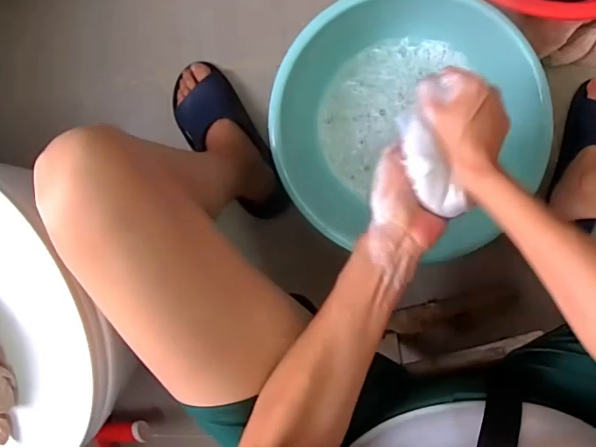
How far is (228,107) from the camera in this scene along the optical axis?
78.9 cm

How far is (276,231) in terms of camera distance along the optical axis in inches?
36.17

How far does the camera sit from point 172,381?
0.430 metres

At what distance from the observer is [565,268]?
37.4 cm

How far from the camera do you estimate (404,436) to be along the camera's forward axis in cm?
42.6

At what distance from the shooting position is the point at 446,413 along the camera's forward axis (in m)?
0.424

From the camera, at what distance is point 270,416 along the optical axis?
0.410 meters

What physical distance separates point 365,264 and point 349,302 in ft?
0.122

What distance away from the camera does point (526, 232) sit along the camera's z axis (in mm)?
405

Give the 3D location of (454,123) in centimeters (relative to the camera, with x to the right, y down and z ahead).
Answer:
(13.6, -8.8, 45.2)

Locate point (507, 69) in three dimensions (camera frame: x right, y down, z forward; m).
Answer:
(0.282, -0.211, 0.672)

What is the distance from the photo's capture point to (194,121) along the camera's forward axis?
2.623ft

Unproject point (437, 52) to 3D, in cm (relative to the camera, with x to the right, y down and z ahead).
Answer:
(20.4, -25.7, 75.9)
